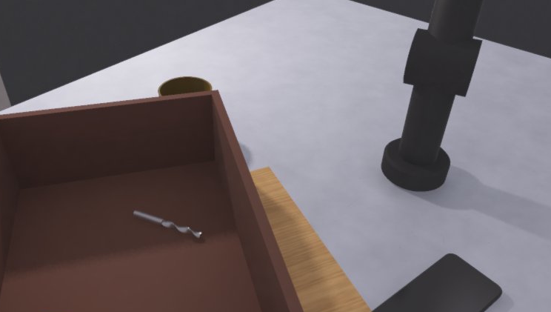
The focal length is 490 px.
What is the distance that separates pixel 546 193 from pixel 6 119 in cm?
75.3

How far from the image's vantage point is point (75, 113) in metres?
0.634

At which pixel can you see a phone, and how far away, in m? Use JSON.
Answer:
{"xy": [438, 299], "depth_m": 0.551}

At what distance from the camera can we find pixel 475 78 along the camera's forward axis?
0.993 m

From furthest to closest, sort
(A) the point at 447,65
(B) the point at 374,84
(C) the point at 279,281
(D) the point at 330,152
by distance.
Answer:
(B) the point at 374,84
(D) the point at 330,152
(A) the point at 447,65
(C) the point at 279,281

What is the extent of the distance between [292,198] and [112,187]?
257mm

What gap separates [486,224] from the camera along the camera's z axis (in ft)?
2.172

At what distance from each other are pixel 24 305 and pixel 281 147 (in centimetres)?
42.1

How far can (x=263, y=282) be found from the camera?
0.500 metres

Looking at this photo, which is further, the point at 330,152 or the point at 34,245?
the point at 330,152

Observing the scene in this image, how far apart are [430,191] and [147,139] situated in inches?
16.37

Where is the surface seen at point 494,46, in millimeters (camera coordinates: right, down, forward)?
(503, -252, 1122)

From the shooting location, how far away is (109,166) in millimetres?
699

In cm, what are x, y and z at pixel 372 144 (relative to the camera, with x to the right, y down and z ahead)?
(16.0, -1.9, 80.0)

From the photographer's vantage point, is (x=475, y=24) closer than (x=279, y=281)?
No

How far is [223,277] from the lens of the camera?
0.571 metres

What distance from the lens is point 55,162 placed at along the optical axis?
670 millimetres

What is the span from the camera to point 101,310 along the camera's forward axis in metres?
0.530
